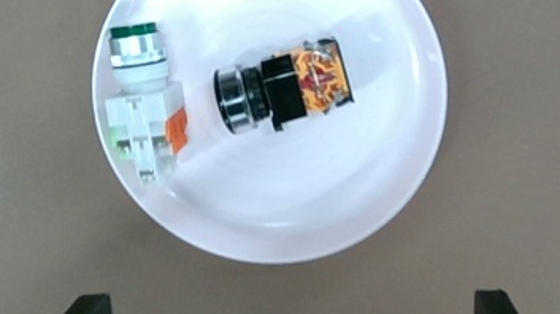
The vertical direction in the picture that takes the pink plate @ (299, 237) to the green-and-white component @ (145, 102) is up.
With respect to the green-and-white component @ (145, 102), the orange switch @ (286, 86) is positioned to the right in the frame.
For the pink plate @ (299, 237) to get to the green-and-white component @ (145, 102), it must be dragged across the image to the left.
The answer for where the pink plate @ (299, 237) is vertically in the image relative to the orange switch @ (286, 86) is down.
